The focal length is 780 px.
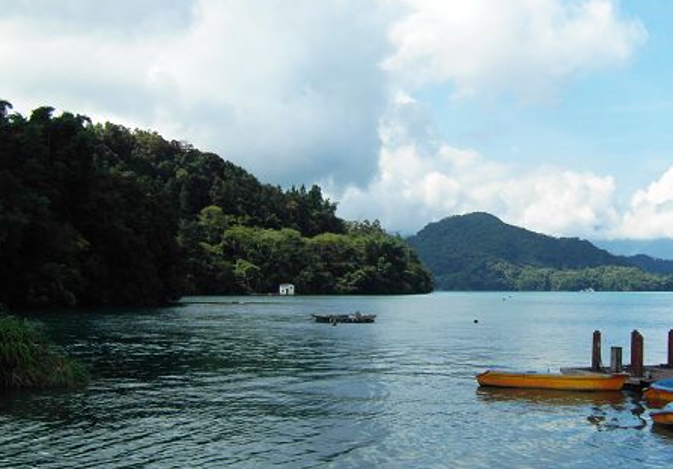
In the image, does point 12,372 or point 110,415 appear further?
point 12,372

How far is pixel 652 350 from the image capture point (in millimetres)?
56147

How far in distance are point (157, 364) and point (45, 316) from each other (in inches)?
1677

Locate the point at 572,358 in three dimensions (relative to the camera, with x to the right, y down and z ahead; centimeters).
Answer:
(1564, 821, 5038)

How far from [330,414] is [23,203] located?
65.0 metres

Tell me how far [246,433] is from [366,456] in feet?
14.7

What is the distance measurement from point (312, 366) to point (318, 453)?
22.2 meters

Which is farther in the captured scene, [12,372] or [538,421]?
[12,372]

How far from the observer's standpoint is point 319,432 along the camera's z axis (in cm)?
2390

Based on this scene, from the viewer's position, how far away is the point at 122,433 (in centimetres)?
2338

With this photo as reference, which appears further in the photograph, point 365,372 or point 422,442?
point 365,372

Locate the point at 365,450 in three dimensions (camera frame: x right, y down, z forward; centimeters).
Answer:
(83, 581, 2137)

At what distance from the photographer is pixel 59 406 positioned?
27637 millimetres

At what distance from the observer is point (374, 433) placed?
77.9ft

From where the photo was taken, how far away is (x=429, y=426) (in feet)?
82.4

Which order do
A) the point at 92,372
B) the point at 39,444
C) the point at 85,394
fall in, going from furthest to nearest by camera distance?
1. the point at 92,372
2. the point at 85,394
3. the point at 39,444

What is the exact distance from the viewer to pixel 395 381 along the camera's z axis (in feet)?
121

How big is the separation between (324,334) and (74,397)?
1568 inches

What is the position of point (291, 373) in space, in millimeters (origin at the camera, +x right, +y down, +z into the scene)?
(-2112, 6837, 39315)

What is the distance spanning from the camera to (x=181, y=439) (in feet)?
74.2

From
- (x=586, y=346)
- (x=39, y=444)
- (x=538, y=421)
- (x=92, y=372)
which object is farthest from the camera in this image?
(x=586, y=346)

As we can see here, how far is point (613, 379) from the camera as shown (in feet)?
104

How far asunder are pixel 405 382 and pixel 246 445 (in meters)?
15.7
